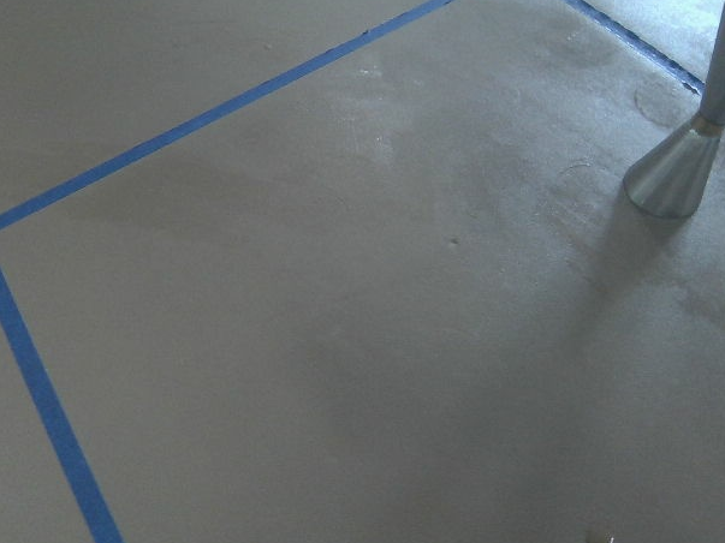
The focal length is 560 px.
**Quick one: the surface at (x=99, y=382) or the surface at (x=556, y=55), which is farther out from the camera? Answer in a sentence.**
I'd go with the surface at (x=556, y=55).

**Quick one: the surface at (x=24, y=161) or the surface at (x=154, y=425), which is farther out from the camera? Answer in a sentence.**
I'd go with the surface at (x=24, y=161).

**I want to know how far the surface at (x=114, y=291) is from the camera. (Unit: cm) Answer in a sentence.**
Its depth is about 28.8 cm.

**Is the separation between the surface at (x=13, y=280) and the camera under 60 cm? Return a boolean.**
True

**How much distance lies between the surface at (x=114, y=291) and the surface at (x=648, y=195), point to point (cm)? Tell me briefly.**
Best guess: 28.5 cm.

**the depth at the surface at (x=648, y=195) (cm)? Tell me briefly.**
Approximately 29.9 cm.

